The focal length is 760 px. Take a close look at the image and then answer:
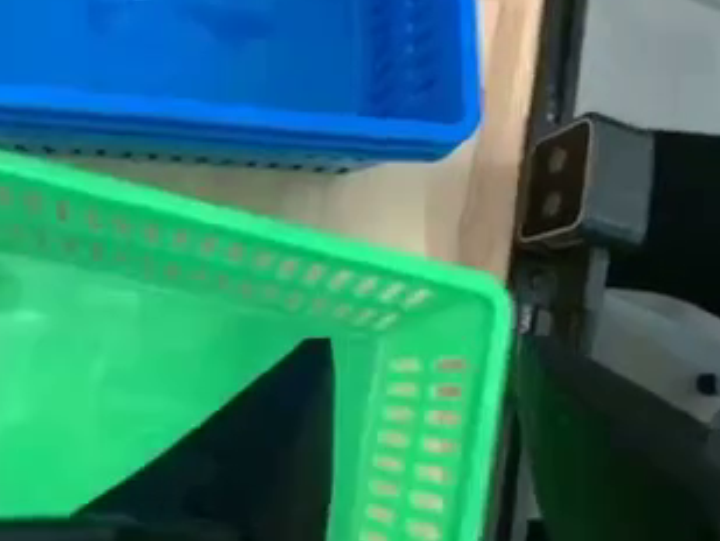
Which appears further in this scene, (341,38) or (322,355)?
(341,38)

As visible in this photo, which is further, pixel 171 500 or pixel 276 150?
pixel 276 150

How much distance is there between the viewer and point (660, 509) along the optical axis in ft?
0.22

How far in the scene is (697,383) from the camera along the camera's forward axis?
50.15 inches

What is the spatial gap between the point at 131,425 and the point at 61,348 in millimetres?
34

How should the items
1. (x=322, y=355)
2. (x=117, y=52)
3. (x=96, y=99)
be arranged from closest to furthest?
(x=322, y=355) < (x=96, y=99) < (x=117, y=52)

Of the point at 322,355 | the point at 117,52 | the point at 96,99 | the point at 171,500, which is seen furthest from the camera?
the point at 117,52

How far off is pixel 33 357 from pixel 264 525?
0.670 feet

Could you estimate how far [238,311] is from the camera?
259 mm

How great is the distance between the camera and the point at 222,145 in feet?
0.60

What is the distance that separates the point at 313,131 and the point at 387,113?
2.39 inches

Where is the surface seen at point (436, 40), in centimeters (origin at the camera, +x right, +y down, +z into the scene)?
(2.0, -6.1, 19.9)

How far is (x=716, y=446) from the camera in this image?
0.234ft

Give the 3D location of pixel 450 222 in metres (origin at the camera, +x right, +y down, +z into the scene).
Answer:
(0.037, -0.020, 0.306)

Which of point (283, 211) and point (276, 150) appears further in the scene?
point (283, 211)

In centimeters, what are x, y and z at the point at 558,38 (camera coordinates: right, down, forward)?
(9.0, -10.6, 33.9)

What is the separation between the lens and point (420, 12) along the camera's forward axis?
21.0 cm

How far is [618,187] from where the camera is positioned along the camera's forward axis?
268mm

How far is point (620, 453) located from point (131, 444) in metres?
0.20

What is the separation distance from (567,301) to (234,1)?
16.2 cm

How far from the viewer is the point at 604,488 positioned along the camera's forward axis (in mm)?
78

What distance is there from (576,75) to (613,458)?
292mm

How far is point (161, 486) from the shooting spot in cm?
6.5
